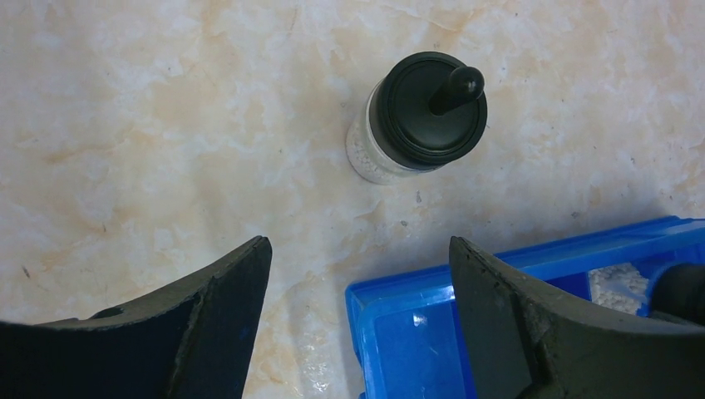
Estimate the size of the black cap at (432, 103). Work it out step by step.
True size ≈ 6.4 cm
Edges: (401, 164), (456, 59)
Size in pixels = √((456 - 401)² + (164 - 59)²) = 119 px
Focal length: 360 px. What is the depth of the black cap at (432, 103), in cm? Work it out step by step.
Distance from the camera = focal length × true size / size in pixels = 360 × 6.4 / 119 = 19.4 cm
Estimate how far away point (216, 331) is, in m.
0.09
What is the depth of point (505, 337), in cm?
9.4
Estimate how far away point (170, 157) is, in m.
0.27
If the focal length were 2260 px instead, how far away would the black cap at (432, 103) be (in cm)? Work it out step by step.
Distance from the camera = focal length × true size / size in pixels = 2260 × 6.4 / 119 = 121.5 cm
